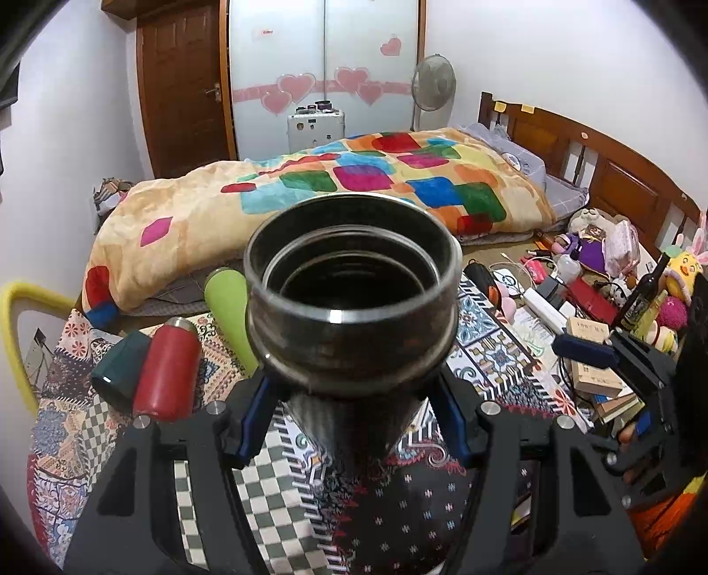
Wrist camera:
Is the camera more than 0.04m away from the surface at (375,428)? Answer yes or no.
yes
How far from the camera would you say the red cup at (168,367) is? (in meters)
0.205
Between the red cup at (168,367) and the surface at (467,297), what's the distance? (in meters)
0.367
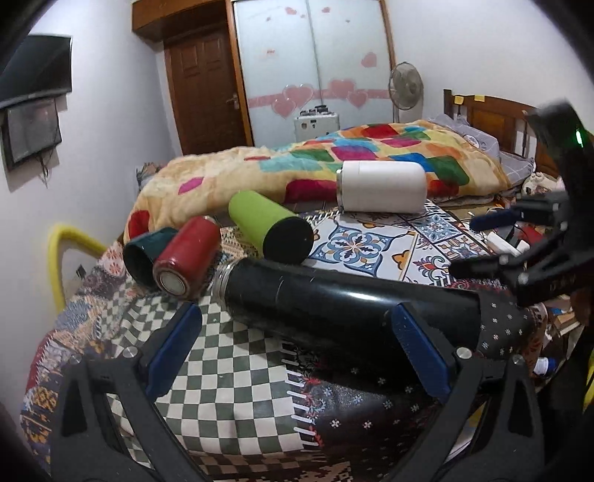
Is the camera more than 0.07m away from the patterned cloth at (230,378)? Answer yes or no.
yes
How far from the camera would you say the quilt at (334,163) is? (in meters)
0.703
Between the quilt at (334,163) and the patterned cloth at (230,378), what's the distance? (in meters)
0.680
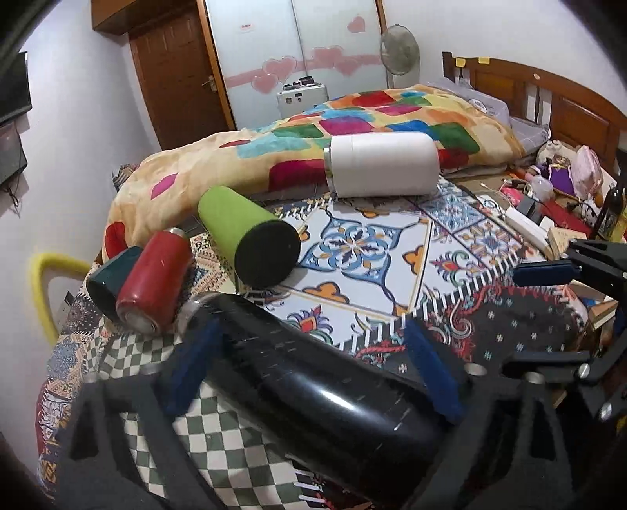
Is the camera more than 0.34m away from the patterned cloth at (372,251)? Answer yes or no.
no
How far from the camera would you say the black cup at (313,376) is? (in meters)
0.089
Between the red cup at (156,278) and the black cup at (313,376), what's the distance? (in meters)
0.184
